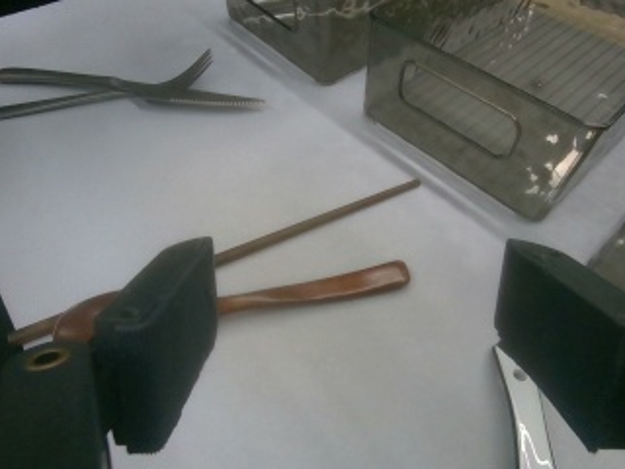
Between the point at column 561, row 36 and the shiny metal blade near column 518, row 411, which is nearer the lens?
The shiny metal blade near column 518, row 411
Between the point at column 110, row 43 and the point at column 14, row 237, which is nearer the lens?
The point at column 14, row 237
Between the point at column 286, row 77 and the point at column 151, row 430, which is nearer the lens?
The point at column 151, row 430
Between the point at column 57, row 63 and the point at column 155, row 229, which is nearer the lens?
The point at column 155, row 229
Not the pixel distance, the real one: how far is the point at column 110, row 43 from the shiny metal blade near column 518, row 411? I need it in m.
0.425 m
